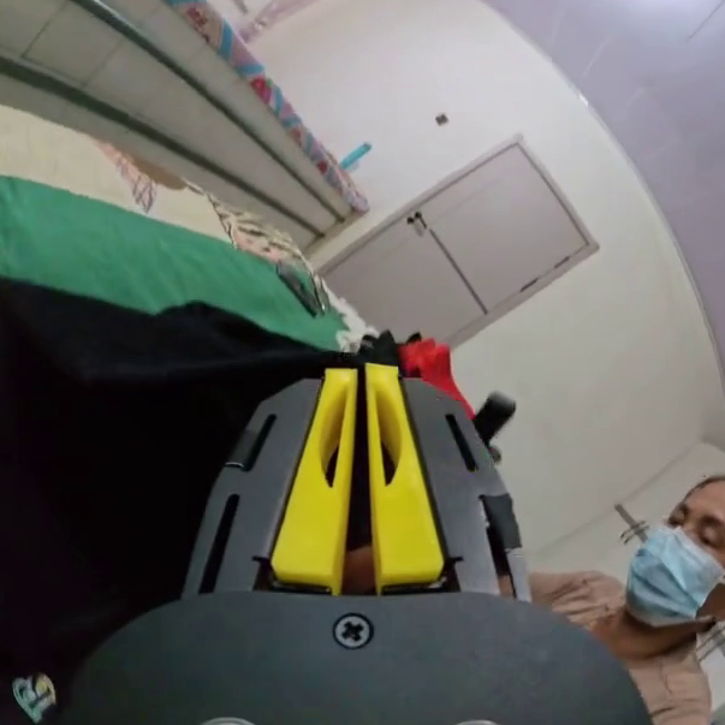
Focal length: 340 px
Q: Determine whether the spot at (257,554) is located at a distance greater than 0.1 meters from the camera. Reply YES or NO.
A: NO
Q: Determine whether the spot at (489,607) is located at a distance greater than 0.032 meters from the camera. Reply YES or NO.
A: YES
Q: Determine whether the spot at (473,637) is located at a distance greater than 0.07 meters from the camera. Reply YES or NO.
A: NO
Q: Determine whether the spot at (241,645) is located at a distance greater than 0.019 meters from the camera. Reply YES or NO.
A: YES
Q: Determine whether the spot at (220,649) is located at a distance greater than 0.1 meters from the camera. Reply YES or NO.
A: NO
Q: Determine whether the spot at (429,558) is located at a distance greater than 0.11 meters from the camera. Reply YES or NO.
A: NO
